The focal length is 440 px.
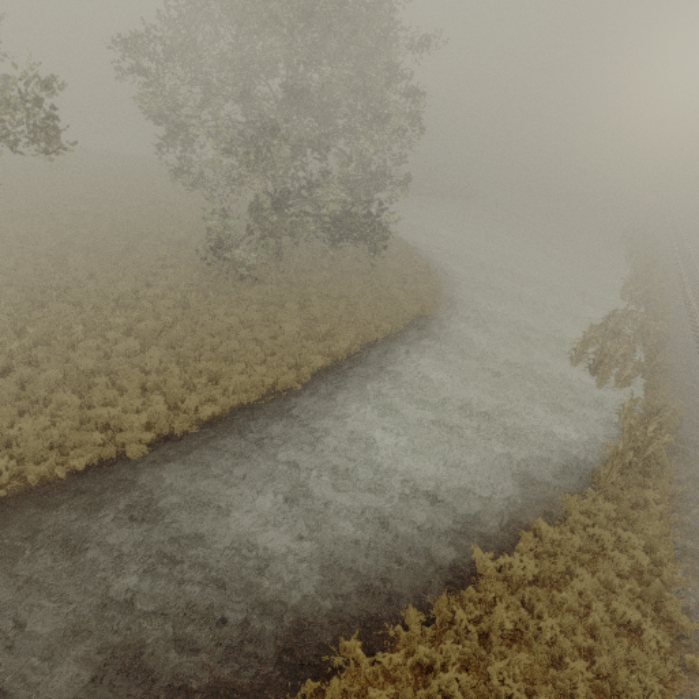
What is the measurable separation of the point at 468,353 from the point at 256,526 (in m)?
13.2

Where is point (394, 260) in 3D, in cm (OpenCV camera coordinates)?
(311, -612, 2979)

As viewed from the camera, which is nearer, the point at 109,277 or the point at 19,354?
the point at 19,354

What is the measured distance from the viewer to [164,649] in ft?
27.0

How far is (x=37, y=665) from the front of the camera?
7.77 metres

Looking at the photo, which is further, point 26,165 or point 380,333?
point 26,165

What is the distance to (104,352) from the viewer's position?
15.8 m

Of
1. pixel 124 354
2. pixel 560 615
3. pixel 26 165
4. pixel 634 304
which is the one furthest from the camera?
pixel 26 165

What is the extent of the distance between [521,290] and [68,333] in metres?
26.3

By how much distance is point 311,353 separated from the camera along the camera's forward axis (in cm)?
1786

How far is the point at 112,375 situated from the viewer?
14743 millimetres

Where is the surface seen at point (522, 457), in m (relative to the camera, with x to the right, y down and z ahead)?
(5.79, 3.58, 14.56)

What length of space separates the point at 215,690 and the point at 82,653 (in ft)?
8.27

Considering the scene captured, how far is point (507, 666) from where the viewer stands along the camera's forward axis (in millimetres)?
8519

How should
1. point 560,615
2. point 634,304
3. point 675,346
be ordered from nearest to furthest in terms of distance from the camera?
point 560,615, point 675,346, point 634,304

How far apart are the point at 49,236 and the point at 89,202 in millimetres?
8227

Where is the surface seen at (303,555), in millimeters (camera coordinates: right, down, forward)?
(-1074, 4797, 10318)

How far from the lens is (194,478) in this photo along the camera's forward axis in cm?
1174

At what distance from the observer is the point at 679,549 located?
11.4 metres

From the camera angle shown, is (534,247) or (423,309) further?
(534,247)
